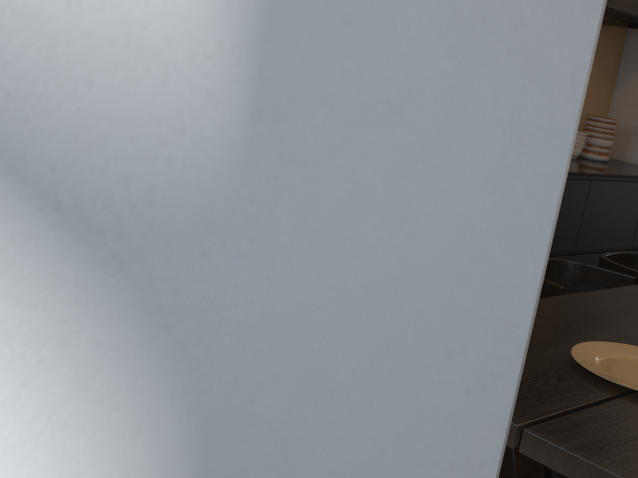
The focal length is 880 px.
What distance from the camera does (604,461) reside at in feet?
4.85

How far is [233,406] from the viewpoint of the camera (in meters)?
0.21

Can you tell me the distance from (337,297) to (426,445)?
0.24 ft

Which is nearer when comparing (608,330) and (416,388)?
(416,388)

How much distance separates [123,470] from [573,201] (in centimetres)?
442

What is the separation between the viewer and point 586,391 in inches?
71.5

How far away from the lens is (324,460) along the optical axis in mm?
239

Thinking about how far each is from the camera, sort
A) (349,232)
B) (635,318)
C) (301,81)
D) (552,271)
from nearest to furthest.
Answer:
1. (301,81)
2. (349,232)
3. (635,318)
4. (552,271)

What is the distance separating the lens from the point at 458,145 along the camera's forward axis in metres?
0.24

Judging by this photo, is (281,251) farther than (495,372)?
No

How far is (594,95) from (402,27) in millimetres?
5710

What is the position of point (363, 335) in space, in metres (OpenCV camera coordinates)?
(0.01, 0.03, 0.24)

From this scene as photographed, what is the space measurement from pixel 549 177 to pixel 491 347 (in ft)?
0.19

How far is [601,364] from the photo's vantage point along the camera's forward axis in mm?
2007

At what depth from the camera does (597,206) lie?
458 centimetres

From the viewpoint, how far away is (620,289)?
9.33ft

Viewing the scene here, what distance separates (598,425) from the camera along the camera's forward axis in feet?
5.36

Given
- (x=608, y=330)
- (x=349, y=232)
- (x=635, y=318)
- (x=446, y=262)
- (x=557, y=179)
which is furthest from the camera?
(x=635, y=318)

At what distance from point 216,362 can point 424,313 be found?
7cm

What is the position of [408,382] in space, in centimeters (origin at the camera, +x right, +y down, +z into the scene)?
(3, 4, 26)

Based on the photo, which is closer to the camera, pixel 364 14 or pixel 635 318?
pixel 364 14

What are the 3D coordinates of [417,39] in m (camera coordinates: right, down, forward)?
(0.02, -0.05, 0.22)

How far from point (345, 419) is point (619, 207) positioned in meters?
4.80
